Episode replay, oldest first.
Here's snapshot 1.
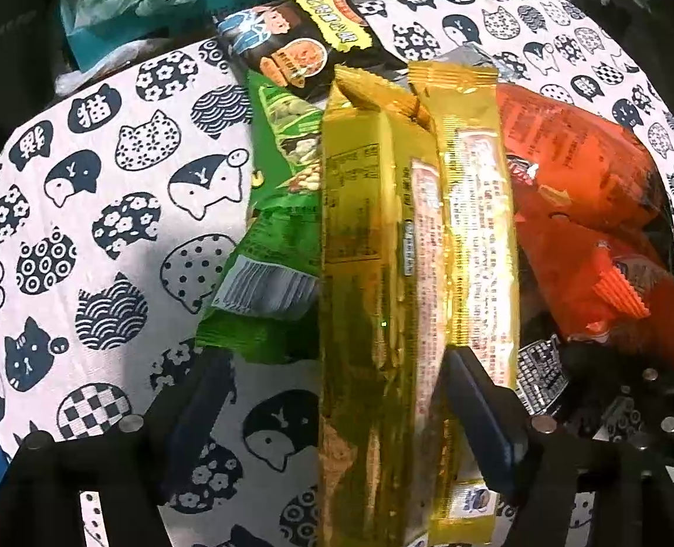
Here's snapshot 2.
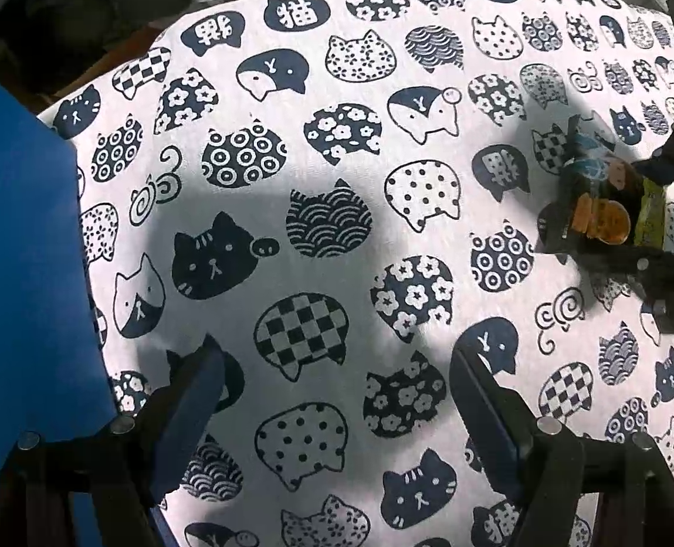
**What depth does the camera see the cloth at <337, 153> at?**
about 16.9 centimeters

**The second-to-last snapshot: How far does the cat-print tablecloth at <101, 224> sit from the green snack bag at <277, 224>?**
about 10.7 centimeters

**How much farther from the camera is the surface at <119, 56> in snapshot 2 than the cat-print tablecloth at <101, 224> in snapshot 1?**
28.7 centimeters

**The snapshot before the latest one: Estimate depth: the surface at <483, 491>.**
about 11.3 centimeters

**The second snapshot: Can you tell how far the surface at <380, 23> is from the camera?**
about 17.8 centimeters

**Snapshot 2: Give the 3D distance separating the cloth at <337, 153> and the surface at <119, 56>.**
about 56.0 centimeters

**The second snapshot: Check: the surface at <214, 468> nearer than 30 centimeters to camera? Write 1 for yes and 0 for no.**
1

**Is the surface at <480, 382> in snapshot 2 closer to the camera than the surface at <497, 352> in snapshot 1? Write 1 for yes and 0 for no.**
1

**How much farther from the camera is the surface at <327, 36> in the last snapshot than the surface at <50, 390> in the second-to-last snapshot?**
4.8 centimeters

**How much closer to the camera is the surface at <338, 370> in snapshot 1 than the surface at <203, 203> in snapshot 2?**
4.5 centimeters

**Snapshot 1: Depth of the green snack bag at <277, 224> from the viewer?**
about 13.4 centimeters

